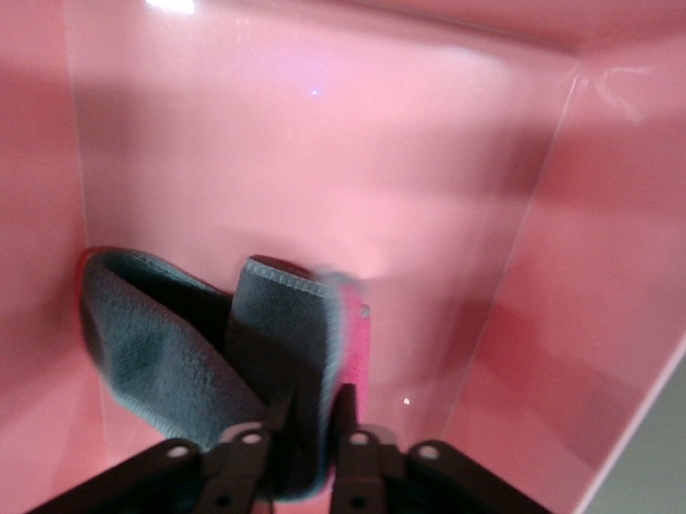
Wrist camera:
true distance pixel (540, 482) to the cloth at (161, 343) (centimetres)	16.9
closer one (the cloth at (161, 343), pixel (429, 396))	cloth at (161, 343)
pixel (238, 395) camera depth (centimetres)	15.8
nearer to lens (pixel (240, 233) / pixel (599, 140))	pixel (599, 140)
